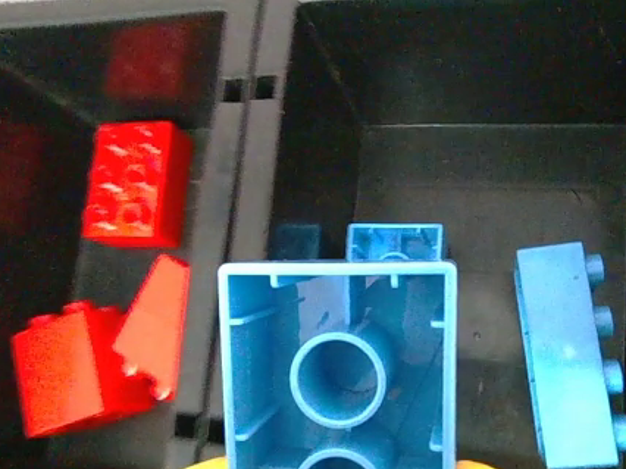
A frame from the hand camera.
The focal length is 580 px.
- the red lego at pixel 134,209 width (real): 1.5 inches
